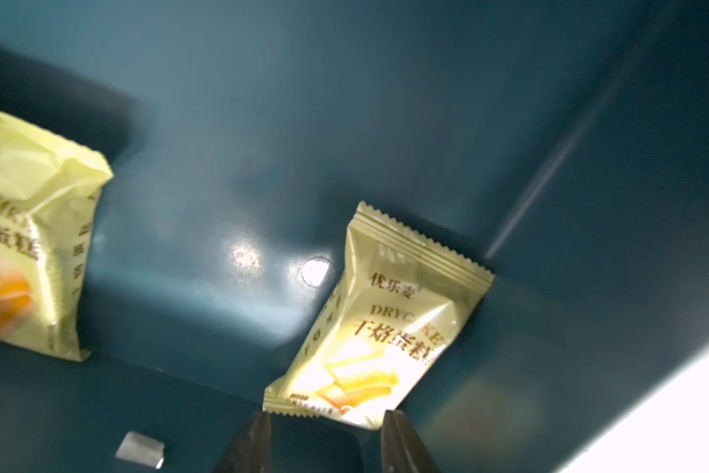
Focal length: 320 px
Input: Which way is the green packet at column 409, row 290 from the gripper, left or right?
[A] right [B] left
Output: [A] right
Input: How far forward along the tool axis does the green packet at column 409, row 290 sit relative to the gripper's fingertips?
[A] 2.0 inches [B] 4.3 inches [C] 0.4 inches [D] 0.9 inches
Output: [D] 0.9 inches
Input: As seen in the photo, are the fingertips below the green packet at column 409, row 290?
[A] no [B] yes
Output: [B] yes
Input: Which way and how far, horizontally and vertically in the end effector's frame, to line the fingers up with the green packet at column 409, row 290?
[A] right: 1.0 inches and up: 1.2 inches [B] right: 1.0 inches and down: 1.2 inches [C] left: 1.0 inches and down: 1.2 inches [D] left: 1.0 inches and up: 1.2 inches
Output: [A] right: 1.0 inches and up: 1.2 inches
